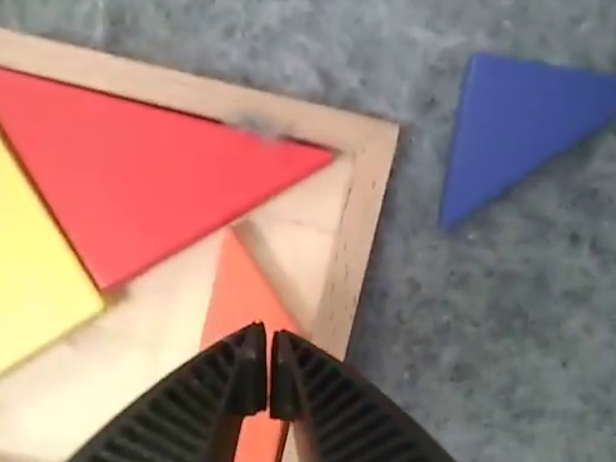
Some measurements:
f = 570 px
Along the viewing direction, how far away is the blue triangle at (x=514, y=131)?

approximately 15.1 centimetres

Guess how far the orange triangle at (x=234, y=296) is from the lens.

approximately 15.5 centimetres

In this photo, does the square wooden tray at (x=366, y=219) lie less than 35 centimetres from the point the shot was taken from? Reply YES or NO.

YES

How far is the blue triangle at (x=514, y=131) away from the square wooden tray at (x=366, y=219)?

approximately 4.4 centimetres

Compute the norm of the vector from the orange triangle at (x=234, y=296) to the red triangle at (x=144, y=169).

approximately 4.1 centimetres

Give an estimate of the distance between pixel (x=241, y=157) and pixel (x=111, y=152).

approximately 3.4 centimetres

